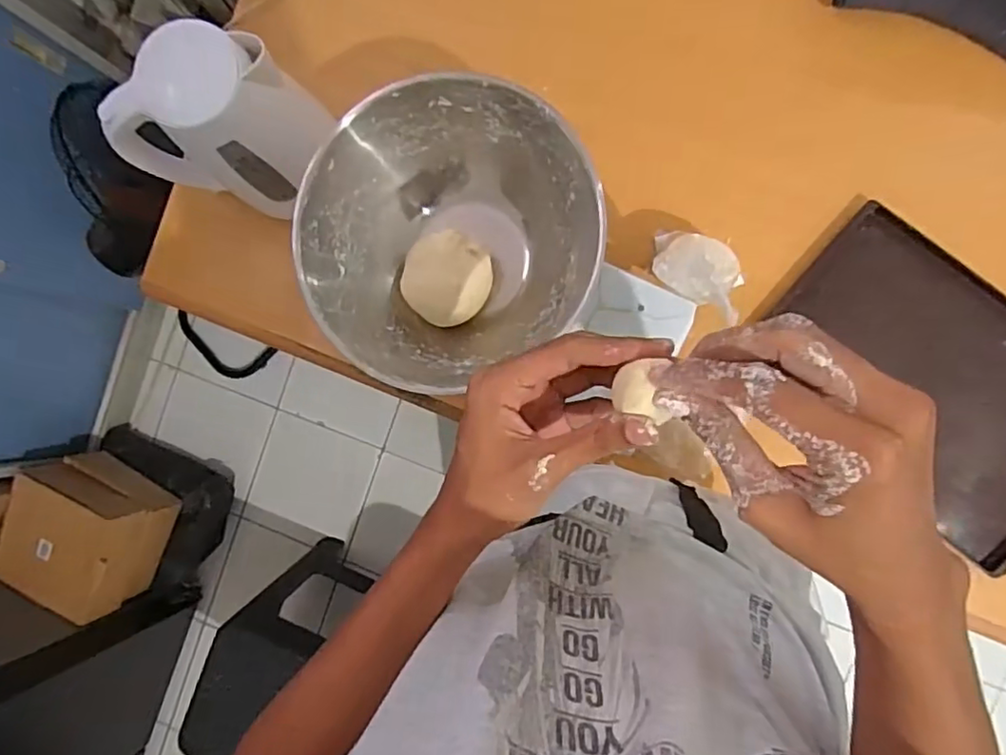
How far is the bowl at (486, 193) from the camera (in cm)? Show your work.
Edge pixels: (448, 72), (448, 396)
Real span ≈ 30.3 cm
Span in pixels = 396 − 72 = 324 px
Focal length ≈ 610 px
Depth = focal length × real span ÷ span in pixels = 610 × 30.3 ÷ 324 = 57.0 cm
